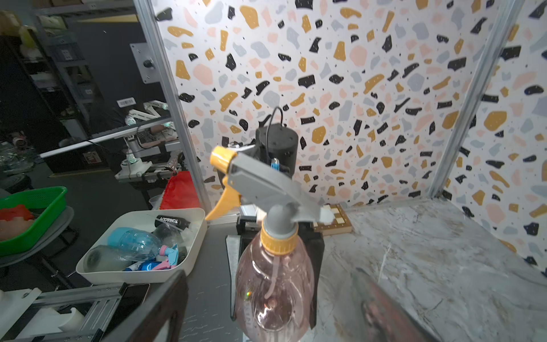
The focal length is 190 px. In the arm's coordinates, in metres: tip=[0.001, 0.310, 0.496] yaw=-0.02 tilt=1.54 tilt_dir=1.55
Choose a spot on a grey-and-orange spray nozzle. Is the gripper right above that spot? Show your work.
Grey-and-orange spray nozzle: pixel (266, 183)
Spot straight below the gripper: below the image
Gap right in the image ≈ -0.001 m
Gap up in the image ≈ 0.045 m
Image right, in the arm's axes = (cos(yaw), sin(yaw)) = (cos(-0.02), sin(-0.02)) = (1.000, -0.020)
Image up, in the arm's axes = (-sin(yaw), cos(yaw)) = (0.020, 1.000)
Move = gap right × image right + gap up × image up = -0.001 × (1.000, -0.020) + 0.045 × (0.020, 1.000) = (0.000, 0.045) m
Goal = tip + move = (0.001, 0.310) + (0.000, 0.045) = (0.001, 0.355) m
Distance to move = √(0.000² + 0.045²) = 0.045 m
Lined up (within 0.02 m)? 0.045 ≥ 0.02, so no
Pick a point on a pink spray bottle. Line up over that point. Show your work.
Pink spray bottle: pixel (273, 284)
Spot straight below the gripper: below the image
Gap right in the image ≈ -0.002 m
Gap up in the image ≈ 0.035 m
Image right, in the arm's axes = (cos(yaw), sin(yaw)) = (cos(-0.02), sin(-0.02)) = (1.000, -0.020)
Image up, in the arm's axes = (-sin(yaw), cos(yaw)) = (0.020, 1.000)
Move = gap right × image right + gap up × image up = -0.002 × (1.000, -0.020) + 0.035 × (0.020, 1.000) = (-0.001, 0.035) m
Goal = tip + move = (0.001, 0.310) + (-0.001, 0.035) = (0.000, 0.345) m
Distance to move = √((-0.001)² + 0.035²) = 0.035 m
Lined up already (within 0.02 m)? 0.035 ≥ 0.02, so no
